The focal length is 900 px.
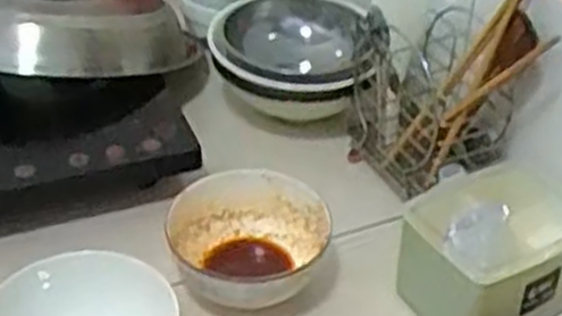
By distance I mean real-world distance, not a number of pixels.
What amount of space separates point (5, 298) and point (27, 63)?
0.29 m

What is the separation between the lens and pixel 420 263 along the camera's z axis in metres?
0.80

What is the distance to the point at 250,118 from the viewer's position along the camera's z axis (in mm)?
989

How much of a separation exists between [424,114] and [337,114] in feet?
0.41

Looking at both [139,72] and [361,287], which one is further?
[139,72]

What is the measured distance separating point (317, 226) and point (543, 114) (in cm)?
23.0

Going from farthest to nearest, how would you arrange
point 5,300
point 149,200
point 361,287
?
point 149,200 → point 361,287 → point 5,300

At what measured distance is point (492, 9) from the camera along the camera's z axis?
2.714 ft

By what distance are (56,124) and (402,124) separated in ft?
1.17

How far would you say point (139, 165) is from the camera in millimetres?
856

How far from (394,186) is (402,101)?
0.287ft

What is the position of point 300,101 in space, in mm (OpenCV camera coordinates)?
(20, -58, 934)

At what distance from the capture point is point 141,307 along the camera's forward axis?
0.73m

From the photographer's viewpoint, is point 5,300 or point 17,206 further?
point 17,206

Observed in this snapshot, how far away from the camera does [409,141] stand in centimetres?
89.2

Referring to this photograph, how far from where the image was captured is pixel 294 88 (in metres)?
0.92

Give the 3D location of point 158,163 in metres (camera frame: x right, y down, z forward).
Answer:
(-0.118, 0.005, 0.862)

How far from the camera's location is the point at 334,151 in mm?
971

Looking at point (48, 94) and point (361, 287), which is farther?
point (48, 94)

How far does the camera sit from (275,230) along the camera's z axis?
2.701ft

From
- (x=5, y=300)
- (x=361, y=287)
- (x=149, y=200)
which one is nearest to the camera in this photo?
(x=5, y=300)

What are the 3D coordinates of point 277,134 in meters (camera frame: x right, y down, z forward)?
(-0.004, -0.026, 0.990)

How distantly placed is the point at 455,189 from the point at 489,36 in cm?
15.8
